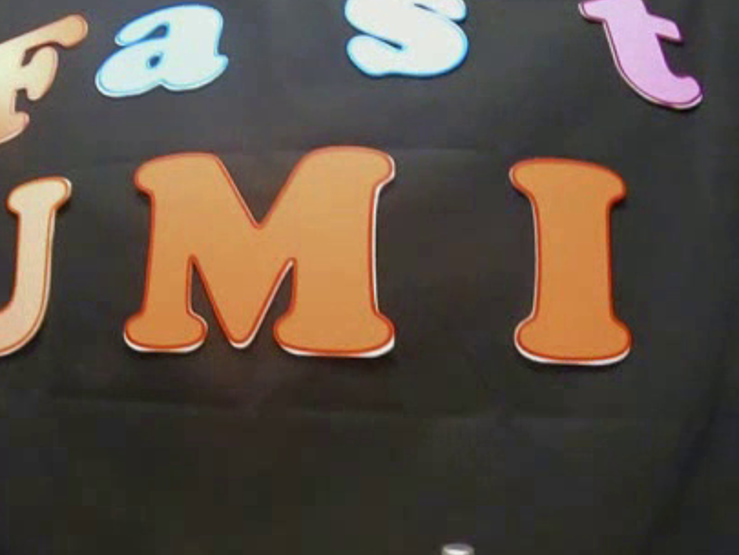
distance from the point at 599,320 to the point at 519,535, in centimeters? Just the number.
33.6

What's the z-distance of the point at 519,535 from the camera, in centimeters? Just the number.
68.8

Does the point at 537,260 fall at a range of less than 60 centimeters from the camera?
no

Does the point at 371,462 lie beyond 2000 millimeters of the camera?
no

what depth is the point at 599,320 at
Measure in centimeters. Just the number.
74.8

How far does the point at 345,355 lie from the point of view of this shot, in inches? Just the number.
29.8

